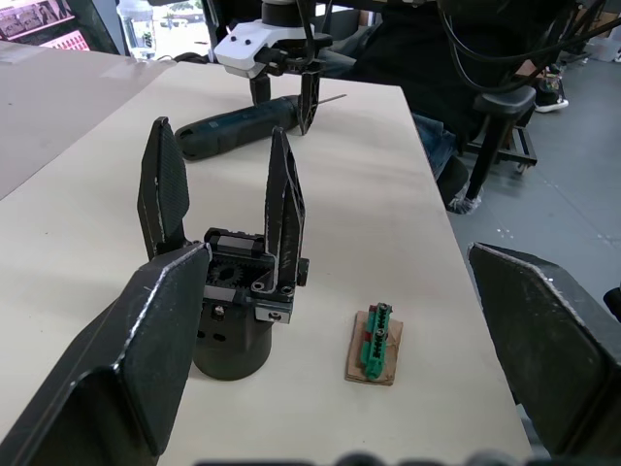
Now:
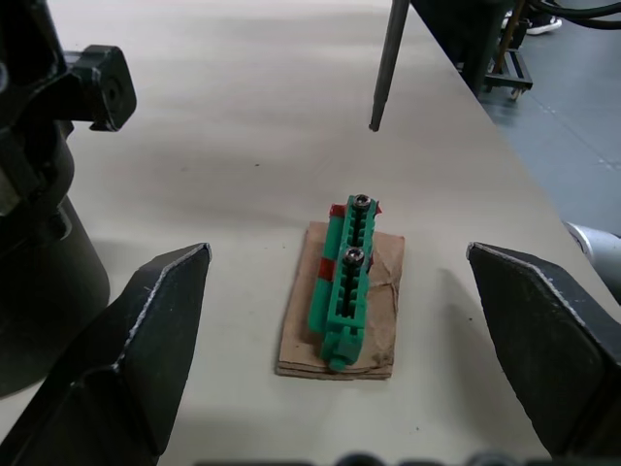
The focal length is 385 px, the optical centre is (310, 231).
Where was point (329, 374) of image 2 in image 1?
[367, 381]
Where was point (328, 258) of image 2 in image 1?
[368, 332]
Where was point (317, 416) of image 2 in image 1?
[363, 396]
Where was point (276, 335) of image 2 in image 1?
[345, 363]
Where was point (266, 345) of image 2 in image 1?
[341, 367]
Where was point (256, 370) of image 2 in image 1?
[338, 377]
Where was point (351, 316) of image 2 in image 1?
[378, 358]
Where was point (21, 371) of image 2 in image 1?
[249, 369]
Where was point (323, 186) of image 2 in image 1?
[364, 291]
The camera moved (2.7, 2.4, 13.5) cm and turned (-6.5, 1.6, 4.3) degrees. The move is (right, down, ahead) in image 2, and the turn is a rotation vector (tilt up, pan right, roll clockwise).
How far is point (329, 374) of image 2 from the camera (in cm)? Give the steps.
Same point in image 1: (367, 381)
Lens distortion: small
With the camera's turn undone = (367, 381) rotated by (6.5, -1.6, -4.3) degrees = (363, 328)
Parallax in y = 328 - 374 = -46 px
Pixels from centre = 328 - 231 = 97 px
Depth = (focal length * move down - pixels from centre * move ahead) / parallax = (385 * 2.4 - 97 * 13.5) / (-46) = (924 - 1309.5) / (-46) = -385.5 / (-46) = 8.4 cm
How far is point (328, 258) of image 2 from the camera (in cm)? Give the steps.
Same point in image 1: (368, 332)
Lens distortion: small
With the camera's turn undone = (368, 332) rotated by (6.5, -1.6, -4.3) degrees = (361, 282)
Parallax in x = 361 - 328 = 33 px
Pixels from centre = 361 - 310 = 51 px
Depth = (focal length * move right - pixels from centre * move ahead) / parallax = (385 * 2.7 - 51 * 13.5) / 33 = (1039.5 - 688.5) / 33 = 351 / 33 = 10.6 cm
